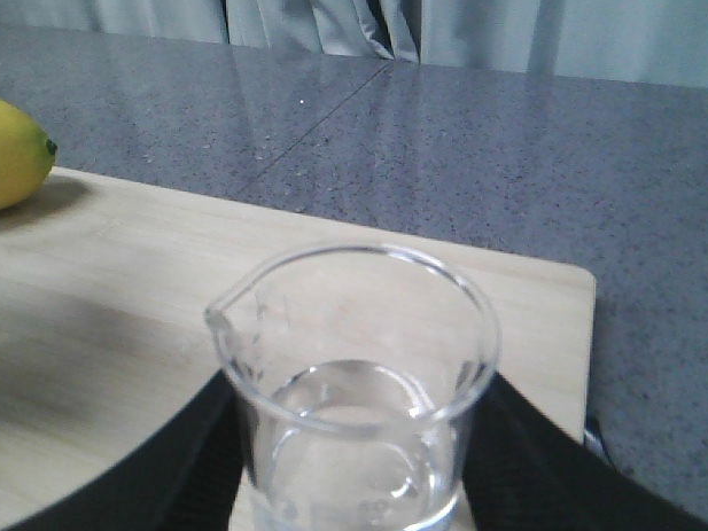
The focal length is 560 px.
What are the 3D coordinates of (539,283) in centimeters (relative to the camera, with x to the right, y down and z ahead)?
(8.2, 0.8, 24.7)

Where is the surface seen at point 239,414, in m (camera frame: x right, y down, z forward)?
(-0.021, 0.027, 0.104)

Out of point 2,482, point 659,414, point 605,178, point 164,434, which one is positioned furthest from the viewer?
point 605,178

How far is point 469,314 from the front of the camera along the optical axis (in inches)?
4.28

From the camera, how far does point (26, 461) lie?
0.186 meters

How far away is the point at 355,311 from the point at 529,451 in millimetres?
55

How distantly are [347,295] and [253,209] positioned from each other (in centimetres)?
19.6

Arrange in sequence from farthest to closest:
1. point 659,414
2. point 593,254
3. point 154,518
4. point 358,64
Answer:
point 358,64 → point 593,254 → point 659,414 → point 154,518

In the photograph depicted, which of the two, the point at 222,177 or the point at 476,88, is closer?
the point at 222,177

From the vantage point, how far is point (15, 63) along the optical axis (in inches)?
23.85

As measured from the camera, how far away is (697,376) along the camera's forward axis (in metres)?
0.224

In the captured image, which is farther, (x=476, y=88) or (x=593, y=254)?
(x=476, y=88)

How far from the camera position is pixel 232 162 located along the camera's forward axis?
1.304 ft

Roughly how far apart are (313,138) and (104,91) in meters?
0.235

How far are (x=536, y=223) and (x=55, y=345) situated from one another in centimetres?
24.8

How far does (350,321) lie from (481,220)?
0.211 m

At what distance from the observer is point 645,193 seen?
0.342 metres

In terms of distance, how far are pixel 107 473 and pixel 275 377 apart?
6.5cm

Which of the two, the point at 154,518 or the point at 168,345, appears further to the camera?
the point at 168,345

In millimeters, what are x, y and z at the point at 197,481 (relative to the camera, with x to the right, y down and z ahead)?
(-22, 31, 82)

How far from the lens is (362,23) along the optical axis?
22.05 inches

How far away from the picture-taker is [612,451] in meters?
0.199

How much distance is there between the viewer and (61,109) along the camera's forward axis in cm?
49.3
